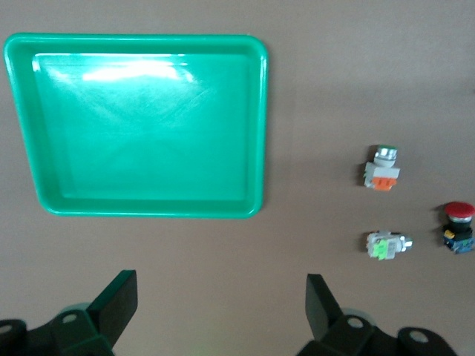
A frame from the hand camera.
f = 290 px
[INFO] the green tray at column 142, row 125 vertical displacement from gripper boresight, wrist camera: up by 120 millimeters
[INFO] side offset from the fingertips to the green tray: left by 130 millimeters
[INFO] tool tip to the green tray along axis: 262 millimeters
